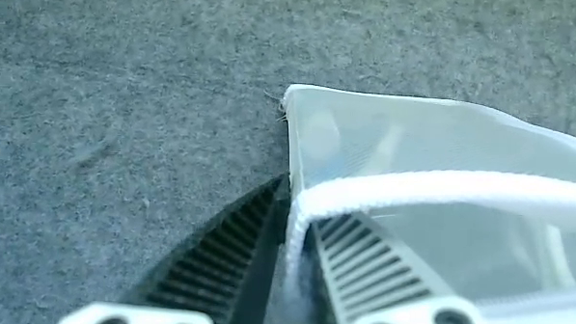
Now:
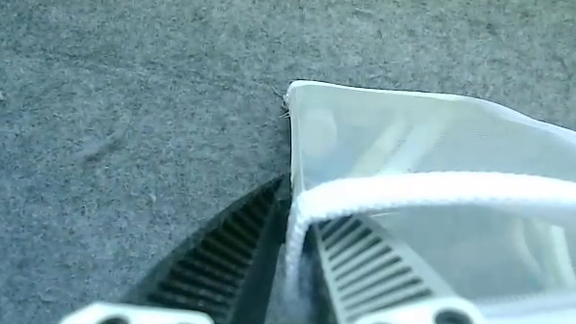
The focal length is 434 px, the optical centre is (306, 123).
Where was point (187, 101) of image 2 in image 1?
[178, 106]
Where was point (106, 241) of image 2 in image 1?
[100, 247]
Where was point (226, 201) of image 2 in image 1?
[219, 204]
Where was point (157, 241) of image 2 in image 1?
[152, 246]
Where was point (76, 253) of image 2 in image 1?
[71, 259]
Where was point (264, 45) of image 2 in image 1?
[254, 48]
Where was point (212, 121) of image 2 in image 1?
[204, 125]
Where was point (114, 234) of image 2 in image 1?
[108, 240]
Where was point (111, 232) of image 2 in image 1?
[105, 238]
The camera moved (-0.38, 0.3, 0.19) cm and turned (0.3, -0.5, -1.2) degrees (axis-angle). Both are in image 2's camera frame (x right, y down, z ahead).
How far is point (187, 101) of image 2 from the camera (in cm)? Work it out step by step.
In image 1: (178, 106)
Lens distortion: small
Without the rotation = (178, 106) rotated by (-0.3, 0.5, 1.2) degrees = (182, 106)
Disparity in x = 182 - 187 = -5 px, too small to triangulate
Depth ≈ 29.3 cm
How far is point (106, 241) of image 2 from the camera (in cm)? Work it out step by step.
In image 1: (100, 247)
Lens distortion: small
Without the rotation = (100, 247) rotated by (-0.3, 0.5, 1.2) degrees = (102, 245)
Disparity in x = 102 - 106 = -4 px, too small to triangulate
Depth ≈ 28.1 cm
